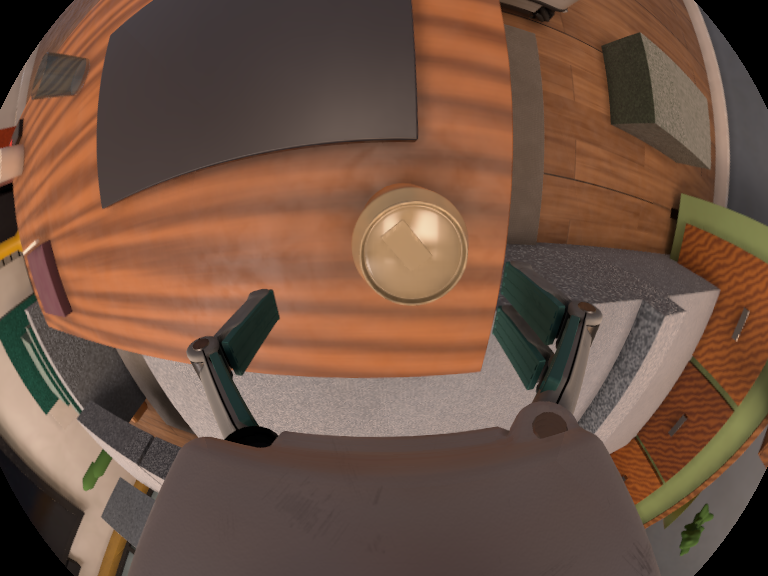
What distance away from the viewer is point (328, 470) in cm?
3.1

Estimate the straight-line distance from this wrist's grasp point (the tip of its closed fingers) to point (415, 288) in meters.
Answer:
0.02

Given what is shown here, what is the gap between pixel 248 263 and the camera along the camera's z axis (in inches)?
8.61

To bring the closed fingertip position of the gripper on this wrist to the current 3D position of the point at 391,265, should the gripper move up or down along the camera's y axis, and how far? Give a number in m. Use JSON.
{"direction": "up", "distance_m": 0.019}

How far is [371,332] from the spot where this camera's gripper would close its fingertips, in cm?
12.7

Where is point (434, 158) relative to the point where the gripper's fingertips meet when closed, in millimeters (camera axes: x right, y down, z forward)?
(38, -110, 51)

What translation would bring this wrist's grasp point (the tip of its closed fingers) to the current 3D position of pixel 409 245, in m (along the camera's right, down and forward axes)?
(0.010, -0.028, -0.007)

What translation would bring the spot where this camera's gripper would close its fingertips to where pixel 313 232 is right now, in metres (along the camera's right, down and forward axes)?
(-0.062, -0.054, 0.077)

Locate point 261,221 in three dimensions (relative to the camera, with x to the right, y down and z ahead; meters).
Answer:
(-0.108, -0.059, 0.202)

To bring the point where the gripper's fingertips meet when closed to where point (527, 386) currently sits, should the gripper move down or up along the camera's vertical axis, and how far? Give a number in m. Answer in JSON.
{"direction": "down", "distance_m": 0.037}

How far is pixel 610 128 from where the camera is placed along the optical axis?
1.592 ft

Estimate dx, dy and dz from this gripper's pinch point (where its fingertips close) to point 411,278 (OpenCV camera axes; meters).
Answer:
(0.012, -0.012, 0.001)

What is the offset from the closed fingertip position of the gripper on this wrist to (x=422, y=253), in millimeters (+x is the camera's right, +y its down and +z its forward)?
(17, -24, -6)

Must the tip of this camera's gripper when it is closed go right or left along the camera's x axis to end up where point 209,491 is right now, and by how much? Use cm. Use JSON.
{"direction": "left", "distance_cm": 2.8}

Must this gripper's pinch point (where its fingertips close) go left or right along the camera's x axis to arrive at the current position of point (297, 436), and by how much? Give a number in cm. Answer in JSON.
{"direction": "left", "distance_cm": 1.8}

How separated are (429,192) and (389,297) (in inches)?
2.31

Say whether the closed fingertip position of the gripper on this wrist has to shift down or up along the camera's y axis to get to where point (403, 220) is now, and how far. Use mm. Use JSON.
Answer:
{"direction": "up", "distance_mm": 39}

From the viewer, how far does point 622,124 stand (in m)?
0.43

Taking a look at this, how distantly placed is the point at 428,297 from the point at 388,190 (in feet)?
0.20

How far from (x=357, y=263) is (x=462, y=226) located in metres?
0.06
